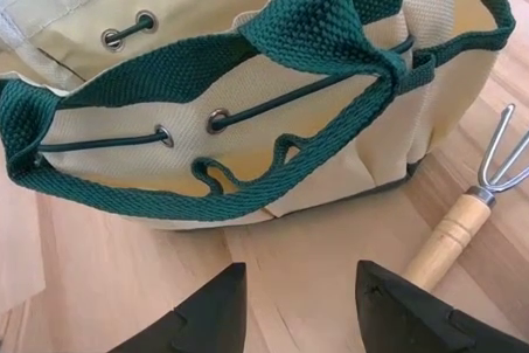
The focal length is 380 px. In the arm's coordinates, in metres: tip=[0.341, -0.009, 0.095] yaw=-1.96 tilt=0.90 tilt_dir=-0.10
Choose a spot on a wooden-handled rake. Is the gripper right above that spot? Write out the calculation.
Wooden-handled rake: pixel (481, 200)
Where the gripper would land: (353, 335)
Gap right in the image ~ 0.072 m
Gap up in the image ~ 0.059 m
Image right, in the arm's axes = (cos(yaw), sin(yaw)) = (cos(-1.96), sin(-1.96)) = (-0.379, -0.925)
Image up, in the arm's axes = (-sin(yaw), cos(yaw)) = (0.925, -0.379)
Move = gap right * image right + gap up * image up = 0.072 * (-0.379, -0.925) + 0.059 * (0.925, -0.379) = (0.027, -0.089) m
New position = tip + move = (0.341, -0.009) + (0.027, -0.089) = (0.368, -0.098) m
Length of the move = sqrt(0.027**2 + (-0.089)**2) = 0.093 m
Lined up (within 0.02 m)? 0.093 >= 0.02, so no
